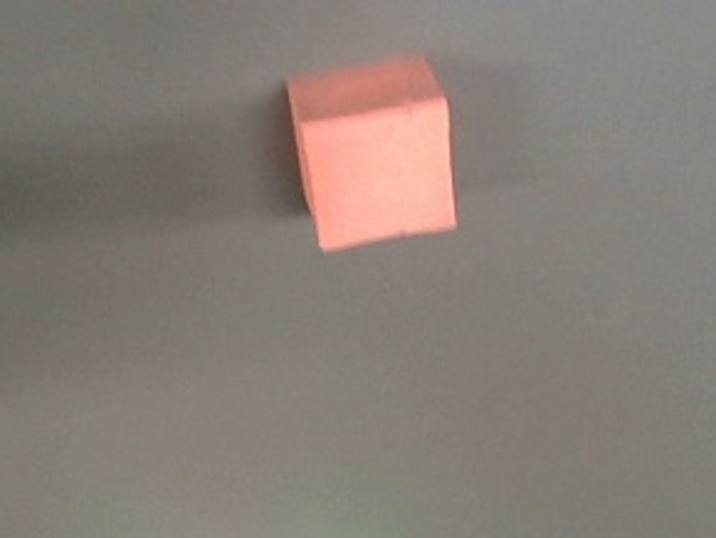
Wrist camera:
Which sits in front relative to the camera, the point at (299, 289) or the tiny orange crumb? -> tiny orange crumb not visible
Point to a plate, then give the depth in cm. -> no plate in this image
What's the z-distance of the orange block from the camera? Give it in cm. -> 40.8 centimeters
